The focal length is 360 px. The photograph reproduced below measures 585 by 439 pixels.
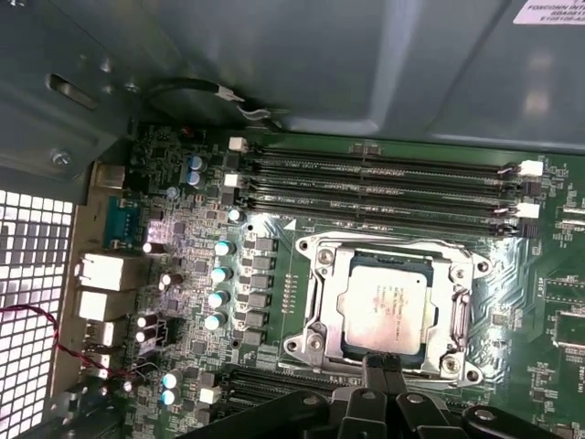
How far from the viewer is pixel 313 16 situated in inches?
4.18

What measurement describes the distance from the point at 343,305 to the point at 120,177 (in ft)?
0.448

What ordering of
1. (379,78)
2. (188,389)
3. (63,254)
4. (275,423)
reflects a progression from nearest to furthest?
(275,423) → (379,78) → (63,254) → (188,389)

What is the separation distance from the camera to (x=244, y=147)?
0.192 m

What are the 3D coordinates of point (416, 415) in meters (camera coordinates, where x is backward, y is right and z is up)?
(-0.097, 0.034, -0.051)

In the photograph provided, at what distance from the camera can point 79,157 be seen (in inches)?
6.26

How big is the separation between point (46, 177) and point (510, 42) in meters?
0.186

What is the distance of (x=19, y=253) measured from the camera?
15.5 centimetres

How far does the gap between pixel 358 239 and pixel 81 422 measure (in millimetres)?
179

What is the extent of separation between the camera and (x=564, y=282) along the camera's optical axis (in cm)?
17.9

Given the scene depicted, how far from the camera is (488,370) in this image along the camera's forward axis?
18.1 centimetres

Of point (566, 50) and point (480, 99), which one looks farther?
point (480, 99)

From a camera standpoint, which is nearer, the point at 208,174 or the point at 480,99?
the point at 480,99

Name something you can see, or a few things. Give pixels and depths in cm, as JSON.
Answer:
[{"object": "cpu cover", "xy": [393, 248], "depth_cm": 19.0}]

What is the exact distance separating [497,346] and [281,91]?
16.4 cm

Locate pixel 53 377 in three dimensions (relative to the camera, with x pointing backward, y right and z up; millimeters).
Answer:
(-180, -119, -76)

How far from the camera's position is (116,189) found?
20.8 cm

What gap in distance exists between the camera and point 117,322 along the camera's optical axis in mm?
200
